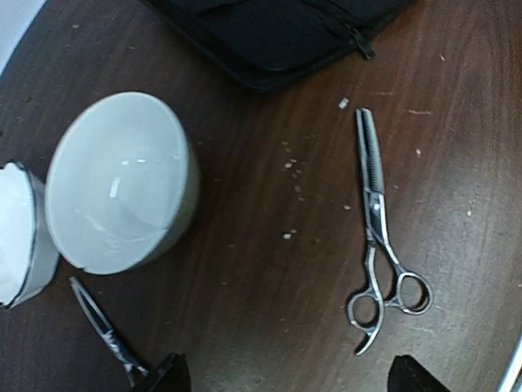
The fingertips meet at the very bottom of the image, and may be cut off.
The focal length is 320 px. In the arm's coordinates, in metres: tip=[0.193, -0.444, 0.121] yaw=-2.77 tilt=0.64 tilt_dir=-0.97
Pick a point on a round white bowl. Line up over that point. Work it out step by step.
Round white bowl: pixel (122, 187)
Spot straight below the gripper: (317, 323)
Gap right in the image ≈ -0.149 m
Gap up in the image ≈ 0.096 m
Image right, in the arm's axes = (cos(yaw), sin(yaw)) = (cos(-2.77), sin(-2.77)) = (-0.932, -0.363)
Image up, in the arm's axes = (-sin(yaw), cos(yaw)) = (0.363, -0.932)
Move = gap right × image right + gap up × image up = -0.149 × (-0.932, -0.363) + 0.096 × (0.363, -0.932) = (0.174, -0.035) m
New position = tip + move = (0.193, -0.444) + (0.174, -0.035) = (0.367, -0.479) m
Length of the move = √(0.174² + (-0.035)²) = 0.177 m
Lined up to begin with (within 0.02 m)? 0.177 ≥ 0.02, so no
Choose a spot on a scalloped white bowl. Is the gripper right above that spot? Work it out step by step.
Scalloped white bowl: pixel (17, 253)
Spot straight below the gripper: (317, 323)
Gap right in the image ≈ -0.301 m
Gap up in the image ≈ 0.037 m
Image right, in the arm's axes = (cos(yaw), sin(yaw)) = (cos(-2.77), sin(-2.77)) = (-0.932, -0.363)
Image up, in the arm's axes = (-sin(yaw), cos(yaw)) = (0.363, -0.932)
Move = gap right × image right + gap up × image up = -0.301 × (-0.932, -0.363) + 0.037 × (0.363, -0.932) = (0.294, 0.075) m
New position = tip + move = (0.193, -0.444) + (0.294, 0.075) = (0.487, -0.369) m
Length of the move = √(0.294² + 0.075²) = 0.303 m
Lined up (within 0.02 m)? 0.303 ≥ 0.02, so no
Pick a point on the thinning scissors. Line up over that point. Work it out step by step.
Thinning scissors: pixel (373, 182)
Spot straight below the gripper: (317, 323)
Gap right in the image ≈ 0.039 m
Gap up in the image ≈ 0.092 m
Image right, in the arm's axes = (cos(yaw), sin(yaw)) = (cos(-2.77), sin(-2.77)) = (-0.932, -0.363)
Image up, in the arm's axes = (-sin(yaw), cos(yaw)) = (0.363, -0.932)
Move = gap right × image right + gap up × image up = 0.039 × (-0.932, -0.363) + 0.092 × (0.363, -0.932) = (-0.003, -0.100) m
New position = tip + move = (0.193, -0.444) + (-0.003, -0.100) = (0.190, -0.544) m
Length of the move = √((-0.003)² + (-0.100)²) = 0.100 m
Lined up to begin with (within 0.02 m)? 0.100 ≥ 0.02, so no
